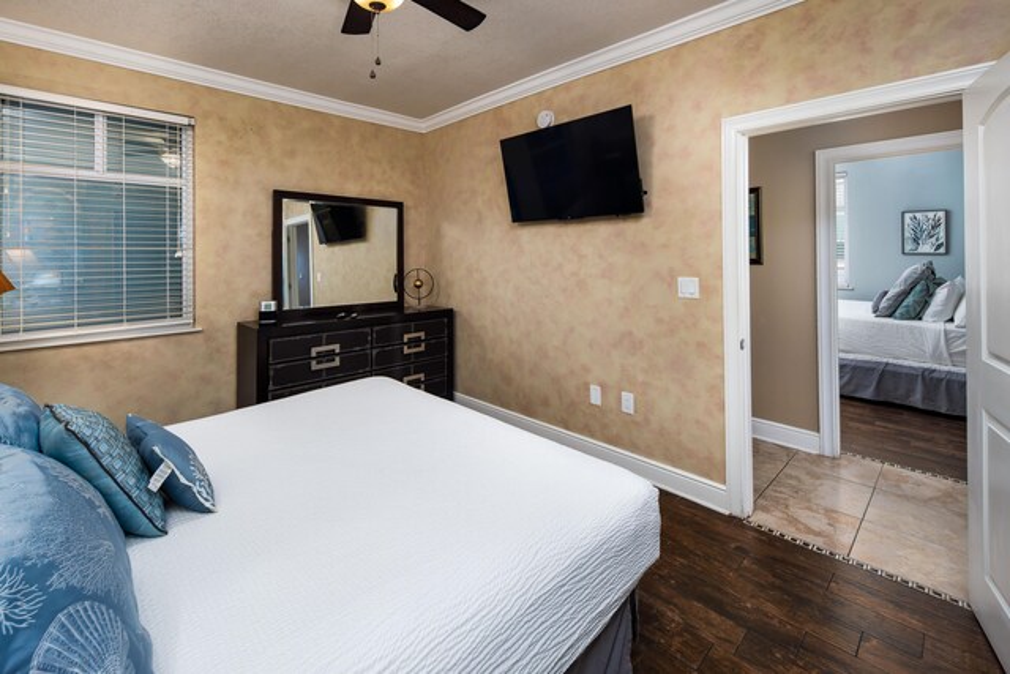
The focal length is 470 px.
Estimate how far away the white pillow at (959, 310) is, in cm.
413.9
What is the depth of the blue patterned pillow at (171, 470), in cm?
132.6
